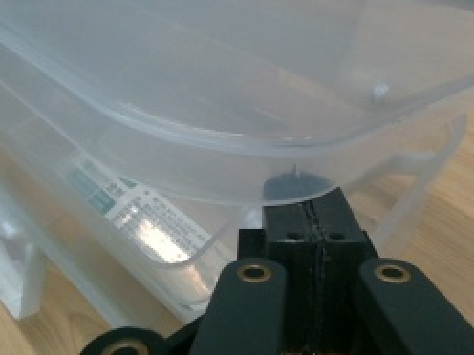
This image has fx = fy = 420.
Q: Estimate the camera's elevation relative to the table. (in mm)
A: 245 millimetres
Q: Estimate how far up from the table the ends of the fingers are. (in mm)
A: 153 millimetres
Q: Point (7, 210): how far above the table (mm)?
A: 96 millimetres
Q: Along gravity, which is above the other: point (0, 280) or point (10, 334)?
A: Point (0, 280)
